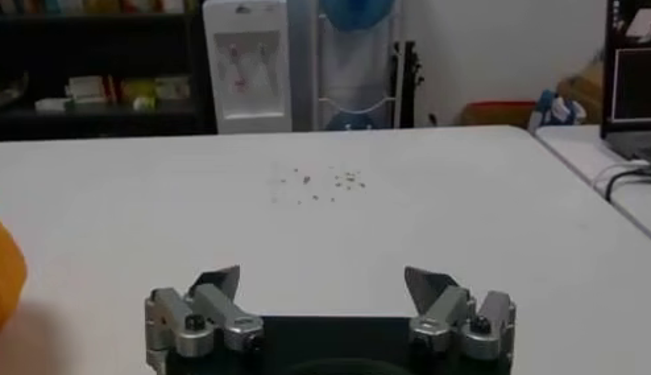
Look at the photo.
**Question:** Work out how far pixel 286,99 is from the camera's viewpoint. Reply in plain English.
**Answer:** Around 1.64 metres.

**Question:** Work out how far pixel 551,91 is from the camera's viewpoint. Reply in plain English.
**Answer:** Around 1.87 metres.

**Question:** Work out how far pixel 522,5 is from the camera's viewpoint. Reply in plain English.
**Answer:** Around 1.86 metres.

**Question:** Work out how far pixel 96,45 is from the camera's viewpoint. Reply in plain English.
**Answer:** Around 1.81 metres.

